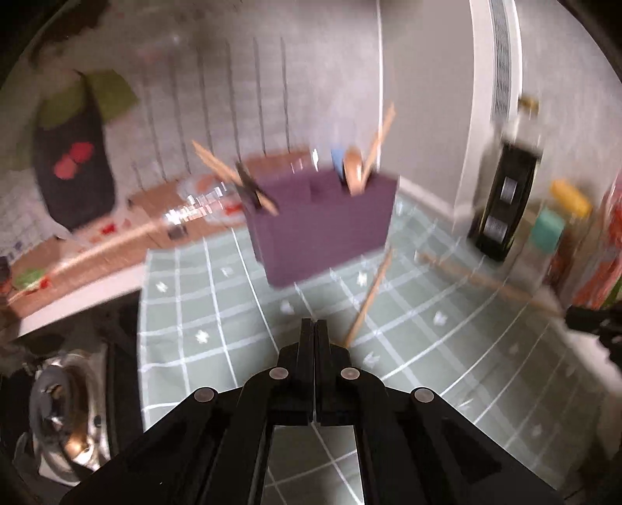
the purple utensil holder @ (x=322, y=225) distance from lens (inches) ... 10.0
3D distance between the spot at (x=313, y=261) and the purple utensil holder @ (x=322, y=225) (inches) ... 1.9
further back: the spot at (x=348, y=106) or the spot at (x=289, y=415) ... spot at (x=348, y=106)
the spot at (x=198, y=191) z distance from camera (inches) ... 13.1
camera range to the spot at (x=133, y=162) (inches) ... 10.0
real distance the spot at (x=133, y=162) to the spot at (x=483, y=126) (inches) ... 20.0
